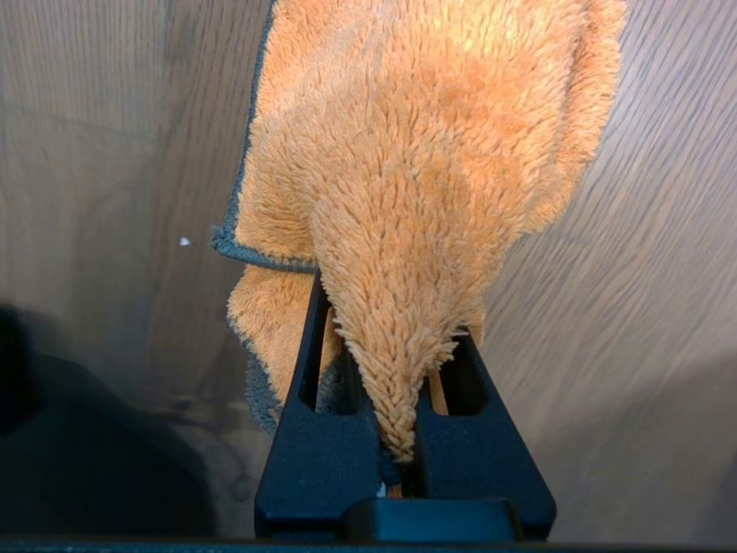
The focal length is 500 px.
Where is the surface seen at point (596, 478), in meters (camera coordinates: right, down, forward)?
(0.244, 0.217, 0.539)

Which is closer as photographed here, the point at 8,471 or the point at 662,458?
the point at 8,471

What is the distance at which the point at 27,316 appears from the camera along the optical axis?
0.441 metres

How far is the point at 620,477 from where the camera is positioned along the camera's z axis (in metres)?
0.539

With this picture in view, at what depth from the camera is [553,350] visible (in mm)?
470

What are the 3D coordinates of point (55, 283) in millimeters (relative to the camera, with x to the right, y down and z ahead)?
(-290, 6, 428)

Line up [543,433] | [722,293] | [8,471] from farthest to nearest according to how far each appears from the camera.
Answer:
[543,433]
[722,293]
[8,471]

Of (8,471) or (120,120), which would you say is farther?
(120,120)

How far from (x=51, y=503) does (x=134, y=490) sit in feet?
0.338

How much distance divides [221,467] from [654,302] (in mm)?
459

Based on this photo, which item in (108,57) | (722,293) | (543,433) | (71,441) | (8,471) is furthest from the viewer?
(543,433)

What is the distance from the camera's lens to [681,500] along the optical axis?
1.821 ft

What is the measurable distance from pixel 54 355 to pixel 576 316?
501mm

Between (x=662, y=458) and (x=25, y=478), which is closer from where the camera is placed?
(x=25, y=478)

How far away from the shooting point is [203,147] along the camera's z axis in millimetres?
383

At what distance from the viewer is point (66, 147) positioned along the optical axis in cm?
38.0

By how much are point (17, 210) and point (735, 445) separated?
732mm

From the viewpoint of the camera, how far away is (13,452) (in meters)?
0.304

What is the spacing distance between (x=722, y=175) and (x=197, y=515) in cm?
56.4

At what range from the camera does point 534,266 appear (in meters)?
0.433

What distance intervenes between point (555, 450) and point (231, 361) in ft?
1.137

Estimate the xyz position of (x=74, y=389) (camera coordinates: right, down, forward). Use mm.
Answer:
(-303, 115, 476)

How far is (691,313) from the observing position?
45.8 centimetres
